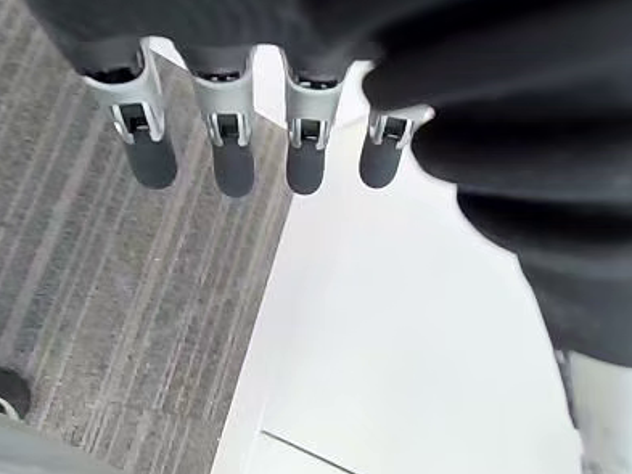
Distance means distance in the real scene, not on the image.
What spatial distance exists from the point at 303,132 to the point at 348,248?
1.379 feet

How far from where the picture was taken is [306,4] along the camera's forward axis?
68 mm

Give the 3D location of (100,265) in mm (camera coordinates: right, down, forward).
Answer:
(-247, 32, 585)

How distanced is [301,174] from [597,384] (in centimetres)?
13.3

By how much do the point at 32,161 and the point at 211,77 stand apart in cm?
50.0

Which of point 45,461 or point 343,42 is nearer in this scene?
point 343,42

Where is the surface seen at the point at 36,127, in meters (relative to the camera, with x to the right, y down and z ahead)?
(-0.303, -0.120, 0.558)

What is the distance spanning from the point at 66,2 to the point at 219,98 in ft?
0.236

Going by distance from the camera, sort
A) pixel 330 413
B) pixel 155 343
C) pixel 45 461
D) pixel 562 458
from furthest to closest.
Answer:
pixel 155 343
pixel 330 413
pixel 562 458
pixel 45 461

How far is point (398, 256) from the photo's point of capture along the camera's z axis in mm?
494

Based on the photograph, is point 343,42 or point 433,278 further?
point 433,278

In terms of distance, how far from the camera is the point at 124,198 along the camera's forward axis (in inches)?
23.78

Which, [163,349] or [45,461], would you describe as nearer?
[45,461]

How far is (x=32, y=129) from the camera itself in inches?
21.88

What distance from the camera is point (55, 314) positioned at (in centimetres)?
55.9

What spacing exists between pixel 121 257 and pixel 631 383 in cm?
59.3

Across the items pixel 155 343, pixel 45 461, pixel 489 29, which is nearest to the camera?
pixel 489 29

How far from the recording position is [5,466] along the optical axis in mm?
104

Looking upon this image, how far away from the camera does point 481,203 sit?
0.078 meters

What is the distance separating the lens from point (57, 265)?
1.839ft

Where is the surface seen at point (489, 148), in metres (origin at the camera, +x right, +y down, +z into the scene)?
(0.025, -0.013, 0.067)

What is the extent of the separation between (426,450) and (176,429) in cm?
36.7

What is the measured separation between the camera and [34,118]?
557 mm
